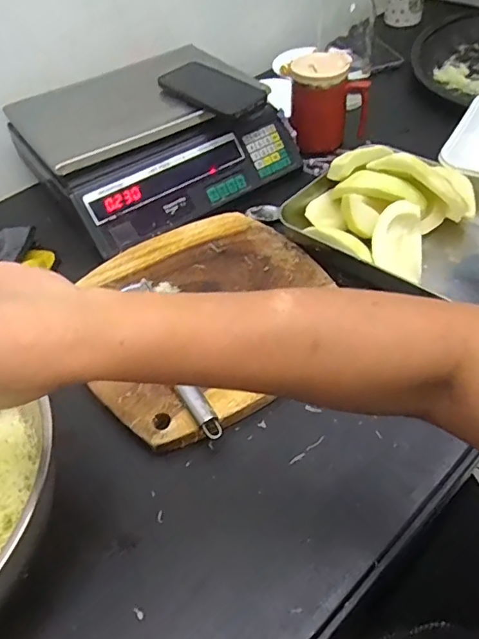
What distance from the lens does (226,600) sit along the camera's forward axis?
401mm

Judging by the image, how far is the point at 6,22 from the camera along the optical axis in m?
0.713

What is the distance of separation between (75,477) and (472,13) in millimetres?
1158

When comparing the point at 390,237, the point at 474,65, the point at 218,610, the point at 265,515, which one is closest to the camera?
the point at 218,610

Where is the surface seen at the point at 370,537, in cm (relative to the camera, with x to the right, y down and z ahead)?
(11.1, 18.4, 42.0)

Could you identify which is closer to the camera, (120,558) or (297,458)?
(120,558)

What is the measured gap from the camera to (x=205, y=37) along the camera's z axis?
1.080m

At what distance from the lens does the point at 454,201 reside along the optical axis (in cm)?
61.5

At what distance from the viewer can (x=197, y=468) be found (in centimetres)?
47.3

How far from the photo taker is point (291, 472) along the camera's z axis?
46.2cm

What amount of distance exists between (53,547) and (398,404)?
1.049 ft

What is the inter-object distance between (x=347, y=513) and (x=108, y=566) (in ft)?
0.689

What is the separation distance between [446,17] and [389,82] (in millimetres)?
232

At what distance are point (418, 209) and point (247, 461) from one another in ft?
1.212

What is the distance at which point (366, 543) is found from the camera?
1.367 ft

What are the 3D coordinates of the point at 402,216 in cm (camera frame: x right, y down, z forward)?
(19.9, -12.5, 60.7)

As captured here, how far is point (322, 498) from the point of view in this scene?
1.455ft

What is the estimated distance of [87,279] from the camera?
637mm

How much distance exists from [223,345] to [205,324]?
0.015 m

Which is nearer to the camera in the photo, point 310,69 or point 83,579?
point 83,579

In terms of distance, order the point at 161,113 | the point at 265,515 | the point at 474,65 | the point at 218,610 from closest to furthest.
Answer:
the point at 218,610, the point at 265,515, the point at 161,113, the point at 474,65

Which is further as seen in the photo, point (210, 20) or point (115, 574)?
point (210, 20)

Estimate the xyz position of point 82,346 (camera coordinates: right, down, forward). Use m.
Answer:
(-0.084, 0.015, 0.268)
